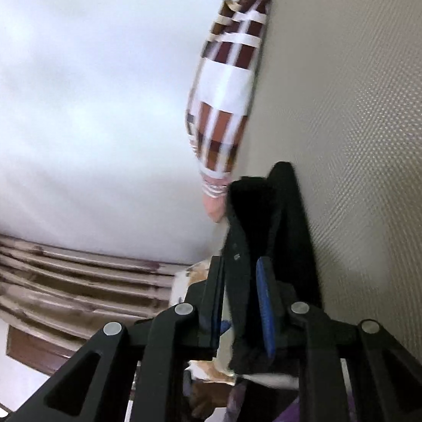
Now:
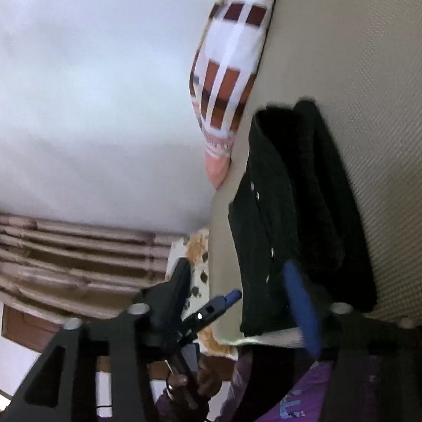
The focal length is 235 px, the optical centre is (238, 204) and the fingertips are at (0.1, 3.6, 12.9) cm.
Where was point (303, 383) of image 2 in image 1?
[285, 415]
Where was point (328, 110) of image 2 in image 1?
[303, 170]
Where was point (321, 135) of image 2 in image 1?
[290, 212]
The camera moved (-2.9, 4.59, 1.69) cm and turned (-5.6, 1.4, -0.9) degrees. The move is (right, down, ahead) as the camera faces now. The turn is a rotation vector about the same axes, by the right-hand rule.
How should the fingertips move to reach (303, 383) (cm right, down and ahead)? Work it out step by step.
Match in image 1: (285, 415)
Lens distortion: too large to triangulate
Depth by eye ≈ 19.8 cm
Right of the camera ≈ 7.2 cm
Down from the camera ≈ 20.0 cm
From the fingertips = (right, down, depth) − fingertips = (7.2, 20.0, 19.8) − (0.1, 3.6, 12.9) = (7.1, 16.4, 6.9) cm
Between the fingers? no
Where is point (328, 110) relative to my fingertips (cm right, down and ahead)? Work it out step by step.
Match in image 1: (303, 170)
Lens distortion: too large to triangulate
Depth by eye ≈ 21.0 cm
Right of the camera ≈ 9.0 cm
Down from the camera ≈ -9.4 cm
From the fingertips = (right, down, depth) − fingertips = (9.0, -9.4, 21.0) − (0.1, 3.6, 12.9) = (8.9, -13.0, 8.1) cm
Between the fingers? no
